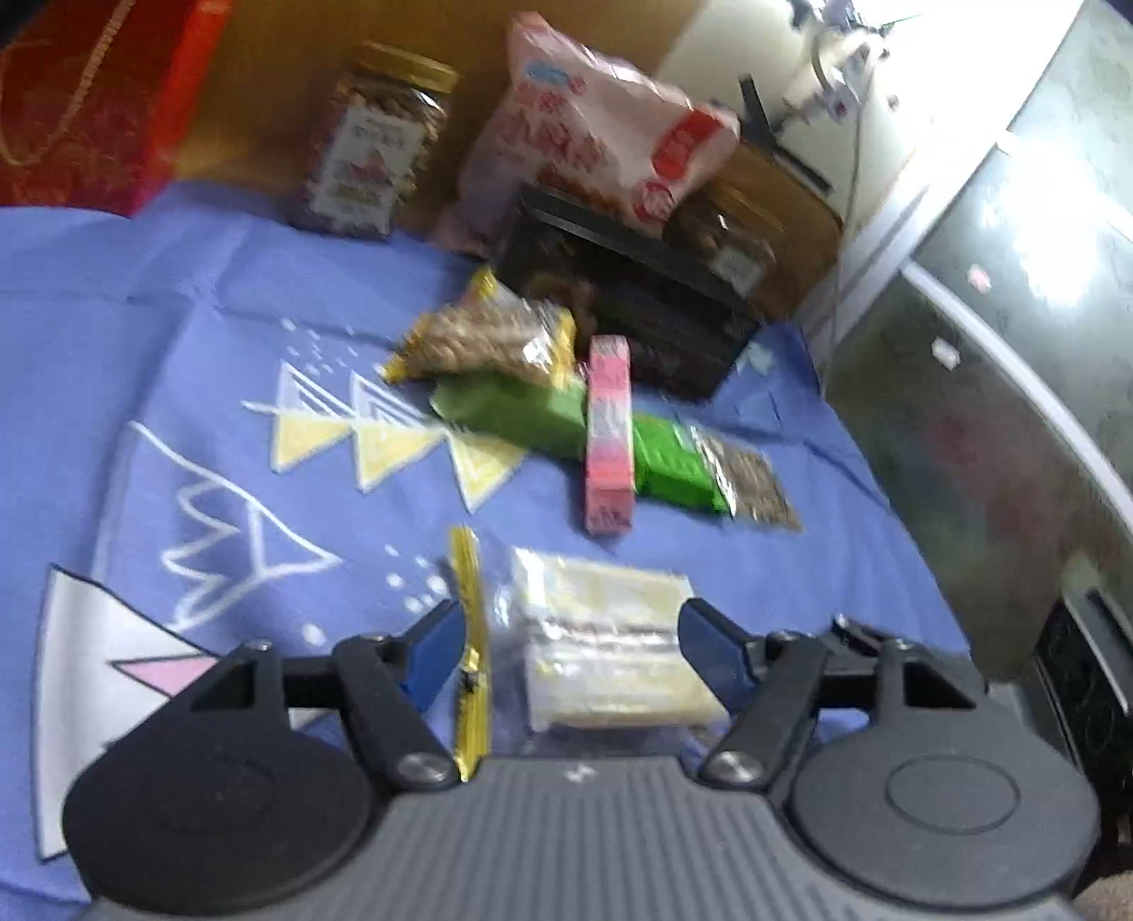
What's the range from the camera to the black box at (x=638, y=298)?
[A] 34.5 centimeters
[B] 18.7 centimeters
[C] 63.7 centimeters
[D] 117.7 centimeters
A
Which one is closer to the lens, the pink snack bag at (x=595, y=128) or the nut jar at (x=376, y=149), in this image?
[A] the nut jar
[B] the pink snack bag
A
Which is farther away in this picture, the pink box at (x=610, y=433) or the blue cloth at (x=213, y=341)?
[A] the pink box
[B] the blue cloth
A
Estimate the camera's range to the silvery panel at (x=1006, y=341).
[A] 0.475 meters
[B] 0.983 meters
A
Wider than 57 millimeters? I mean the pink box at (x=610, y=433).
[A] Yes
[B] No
B
